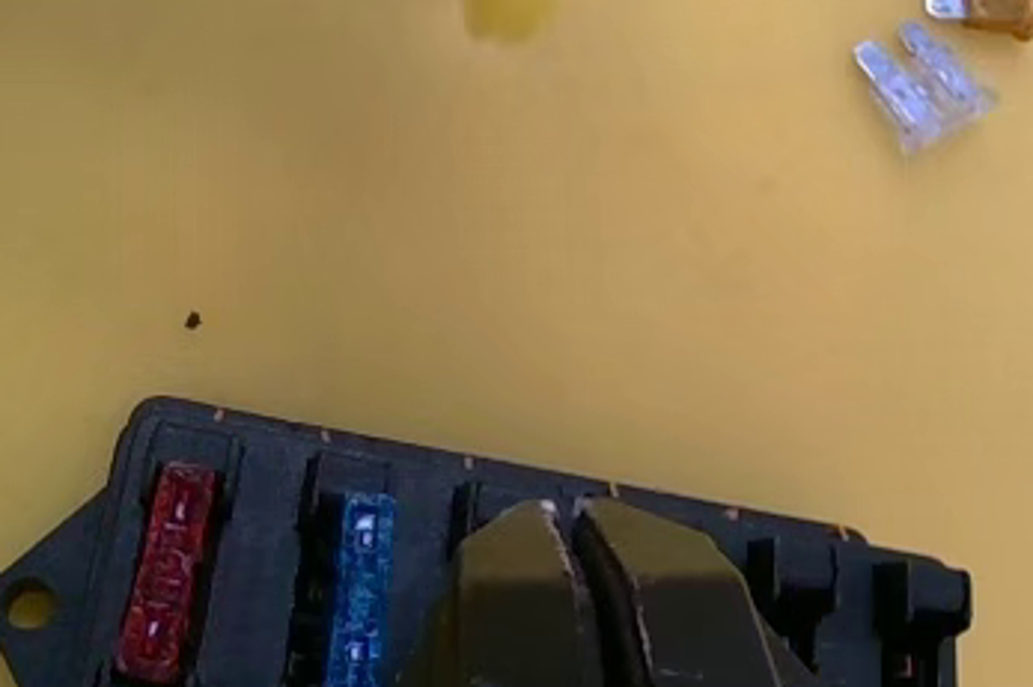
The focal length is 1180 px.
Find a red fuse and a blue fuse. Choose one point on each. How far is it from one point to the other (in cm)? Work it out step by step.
Red fuse: at (162, 596), depth ≈ 10.2 cm
Blue fuse: at (361, 581), depth ≈ 10.7 cm
Gap across the image ≈ 1.7 cm
Depth gap = 10.7 − 10.2 = 0.5 cm
Straight-line distance = √(gap across the image² + depth gap²) = √(1.7² + 0.5²) = 1.8 cm
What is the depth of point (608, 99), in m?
0.164
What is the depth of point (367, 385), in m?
0.144
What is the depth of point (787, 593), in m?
0.123
